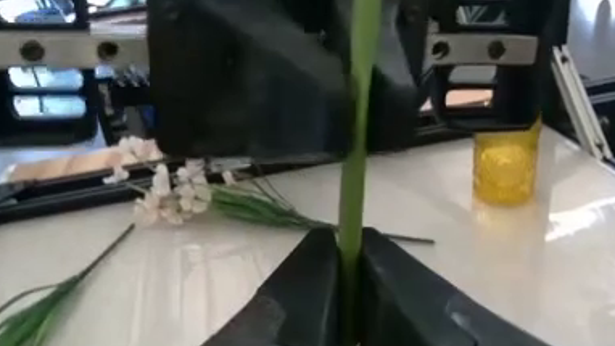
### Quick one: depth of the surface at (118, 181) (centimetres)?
Close to 67.4 cm.

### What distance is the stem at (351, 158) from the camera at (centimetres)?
About 10.0 cm from the camera.

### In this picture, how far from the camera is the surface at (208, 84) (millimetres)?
138 mm.

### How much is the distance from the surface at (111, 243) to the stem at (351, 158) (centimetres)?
They're about 53.3 cm apart.

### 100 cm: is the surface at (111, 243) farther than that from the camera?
no

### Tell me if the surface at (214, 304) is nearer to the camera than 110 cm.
yes

